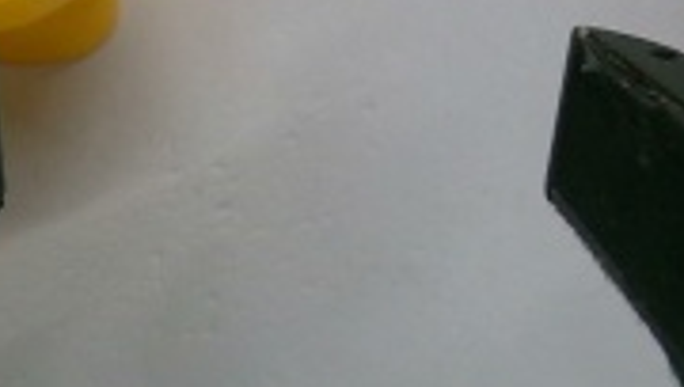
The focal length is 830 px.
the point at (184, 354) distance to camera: 0.152 meters
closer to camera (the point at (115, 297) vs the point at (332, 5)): The point at (115, 297)
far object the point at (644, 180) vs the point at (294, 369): The point at (294, 369)
